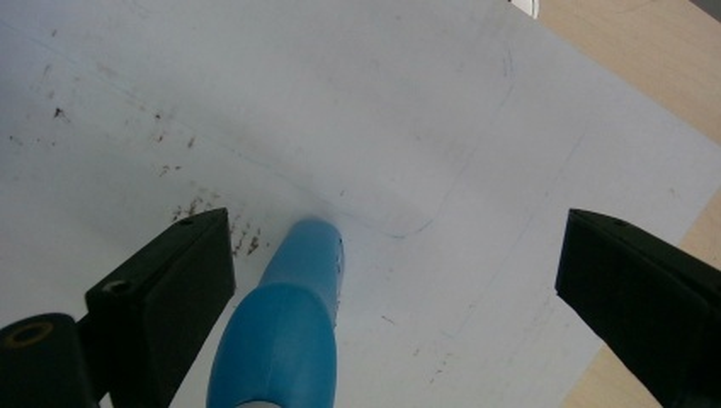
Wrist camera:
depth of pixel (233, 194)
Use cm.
~29.8cm
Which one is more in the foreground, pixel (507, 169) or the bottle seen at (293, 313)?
The bottle seen at (293, 313)
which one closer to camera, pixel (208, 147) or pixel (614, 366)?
Pixel (208, 147)
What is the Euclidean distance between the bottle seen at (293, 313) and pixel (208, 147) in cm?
~18.9cm
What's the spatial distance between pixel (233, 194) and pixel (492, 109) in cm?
~21.7cm
